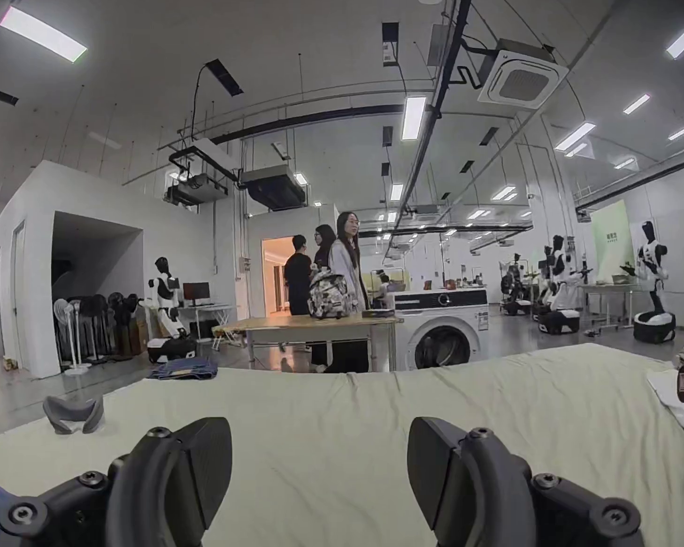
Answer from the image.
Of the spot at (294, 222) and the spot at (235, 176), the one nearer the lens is the spot at (235, 176).
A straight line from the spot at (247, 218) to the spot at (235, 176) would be 4 ft long.
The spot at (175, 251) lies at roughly 16 ft from the camera.
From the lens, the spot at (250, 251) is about 22 ft away.
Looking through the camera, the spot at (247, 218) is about 22 ft away.
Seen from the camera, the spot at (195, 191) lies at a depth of 17 ft.
